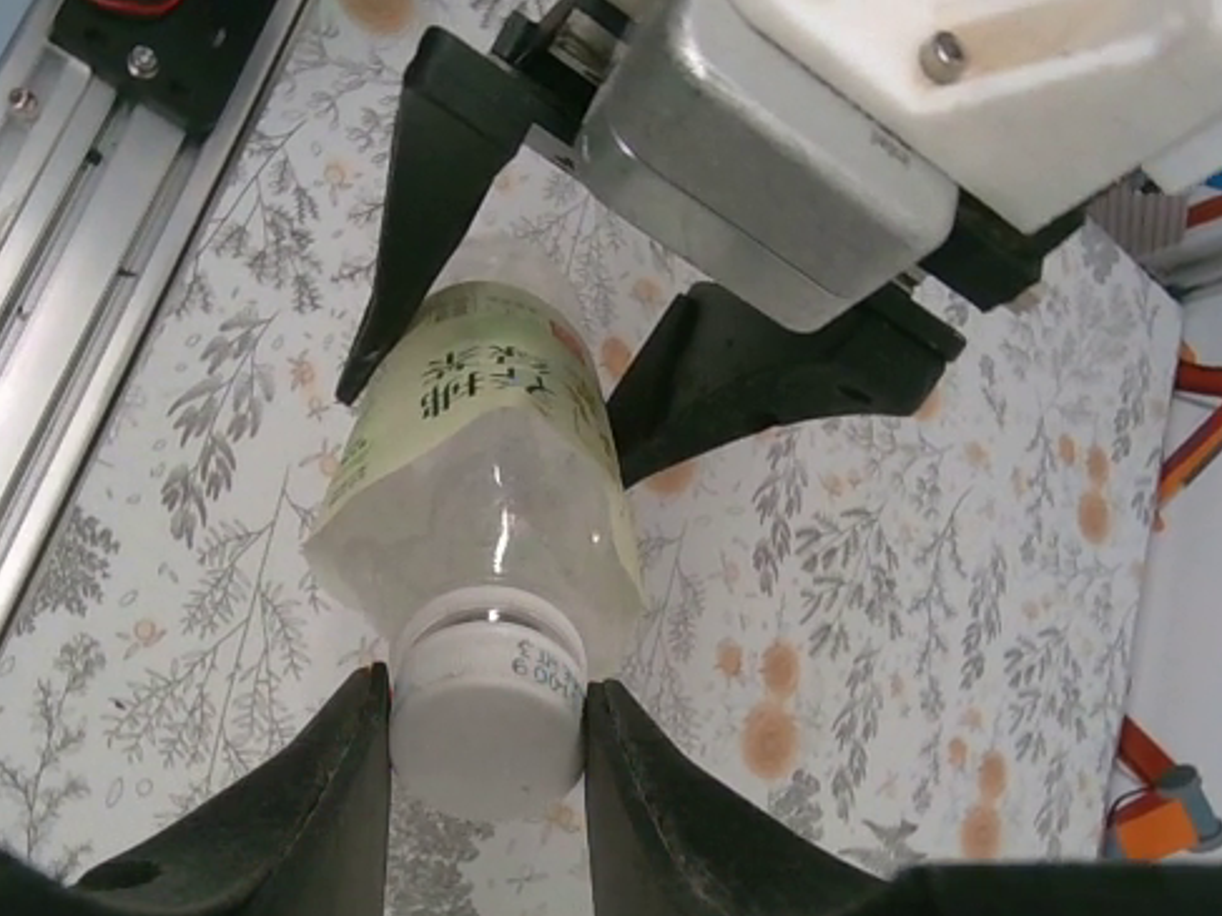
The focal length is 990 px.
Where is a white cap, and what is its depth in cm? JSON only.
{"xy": [490, 666], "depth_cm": 14.4}
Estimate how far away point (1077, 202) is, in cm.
11.4
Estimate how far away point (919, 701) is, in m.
0.619
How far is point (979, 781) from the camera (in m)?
0.641
